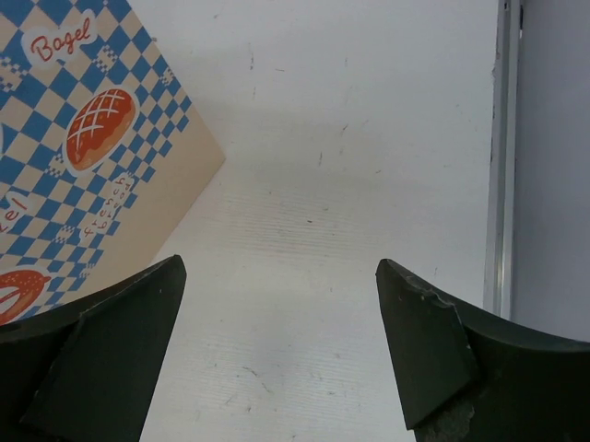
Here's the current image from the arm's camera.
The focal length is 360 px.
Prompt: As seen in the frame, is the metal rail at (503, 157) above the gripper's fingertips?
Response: yes

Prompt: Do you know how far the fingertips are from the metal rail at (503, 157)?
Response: 37.1 centimetres

